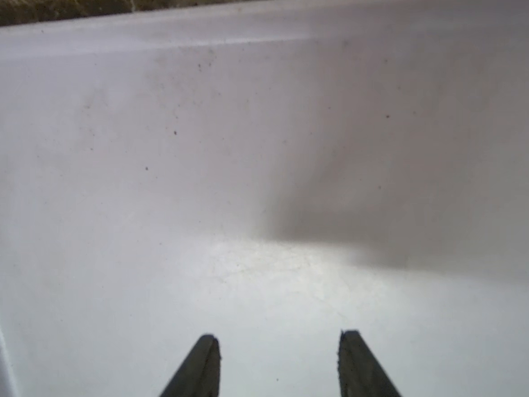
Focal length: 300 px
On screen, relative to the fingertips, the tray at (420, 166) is higher.
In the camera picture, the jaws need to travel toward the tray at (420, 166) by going up.
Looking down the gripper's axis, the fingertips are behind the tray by 3.5 cm.
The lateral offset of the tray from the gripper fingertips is 5.1 cm to the right.
